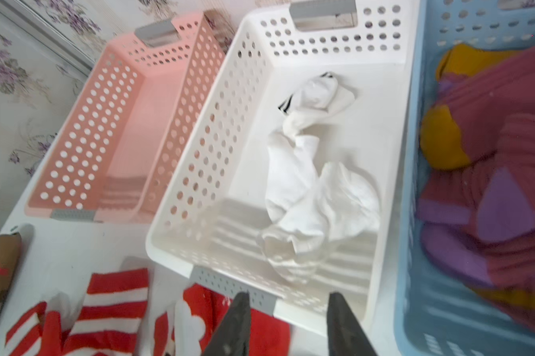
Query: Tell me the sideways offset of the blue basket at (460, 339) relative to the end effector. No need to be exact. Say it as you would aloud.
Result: right: five inches
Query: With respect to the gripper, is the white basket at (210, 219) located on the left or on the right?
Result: left
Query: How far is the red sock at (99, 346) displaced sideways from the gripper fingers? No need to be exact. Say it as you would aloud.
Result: left: eight inches
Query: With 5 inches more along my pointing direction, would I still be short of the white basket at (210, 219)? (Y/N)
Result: Y
